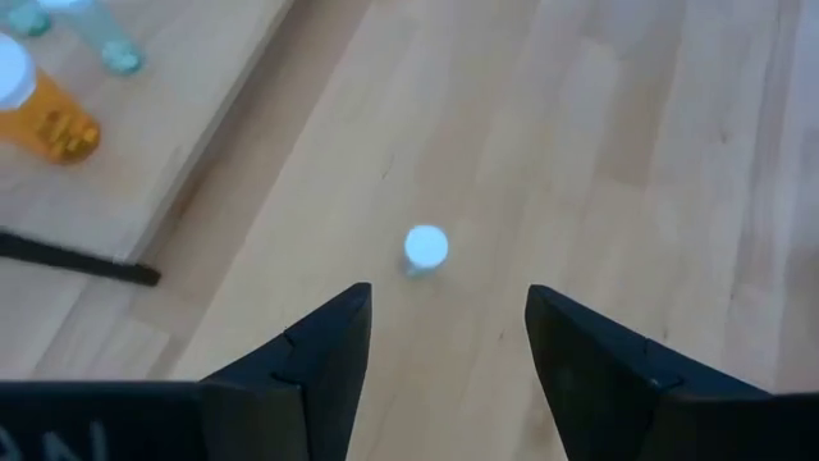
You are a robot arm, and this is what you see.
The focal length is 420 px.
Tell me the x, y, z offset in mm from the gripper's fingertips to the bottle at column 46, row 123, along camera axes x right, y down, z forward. (-211, -80, 116)
